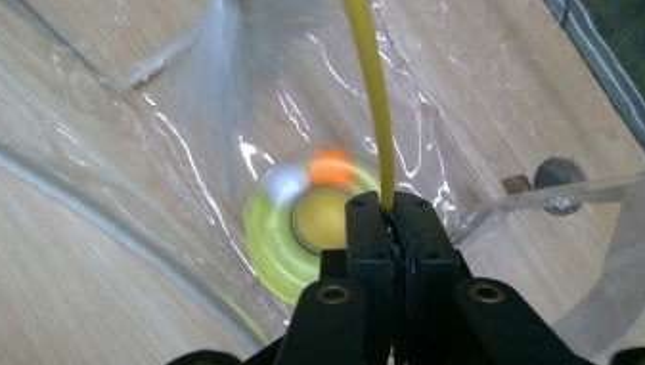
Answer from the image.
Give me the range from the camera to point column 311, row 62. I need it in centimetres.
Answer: 32.2
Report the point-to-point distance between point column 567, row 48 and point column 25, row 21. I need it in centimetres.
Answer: 41.7
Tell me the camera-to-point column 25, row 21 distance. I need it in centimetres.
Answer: 30.9
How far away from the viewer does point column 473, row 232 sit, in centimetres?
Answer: 31.4
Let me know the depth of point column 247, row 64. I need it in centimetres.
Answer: 31.9
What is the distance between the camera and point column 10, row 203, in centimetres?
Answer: 29.3
